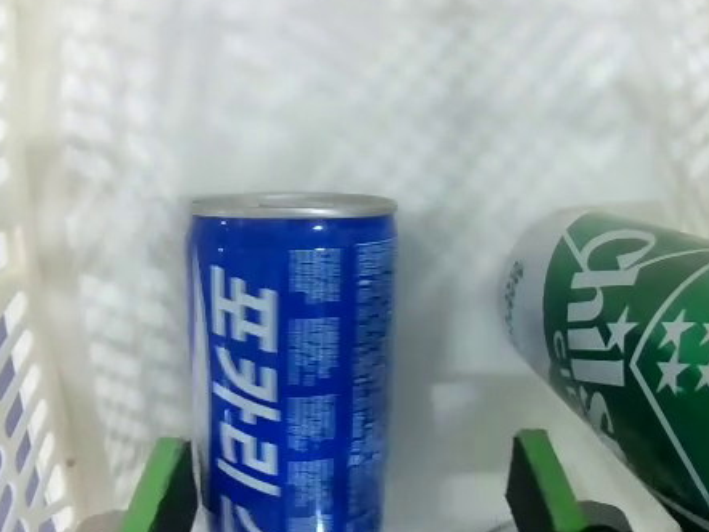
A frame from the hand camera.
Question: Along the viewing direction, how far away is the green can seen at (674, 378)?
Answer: 8.3 cm

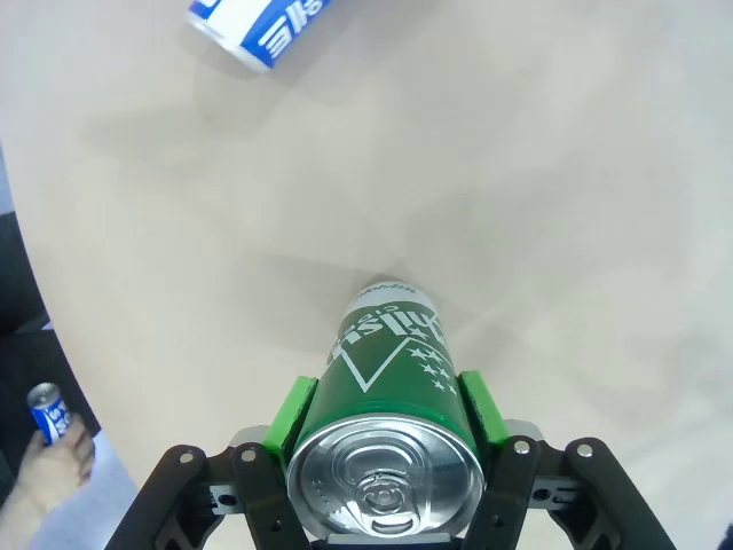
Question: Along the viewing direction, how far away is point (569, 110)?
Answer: 19.5 cm

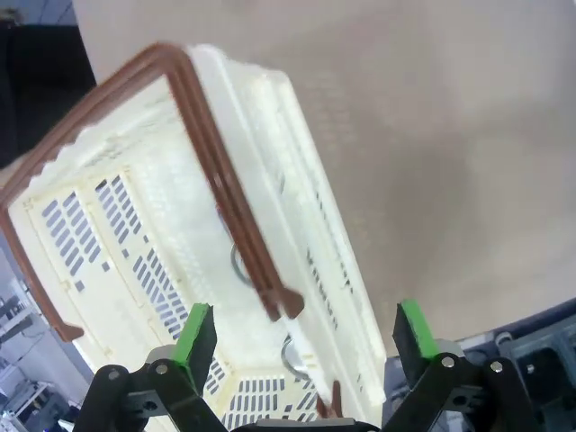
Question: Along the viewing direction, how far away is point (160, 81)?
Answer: 14.8 cm

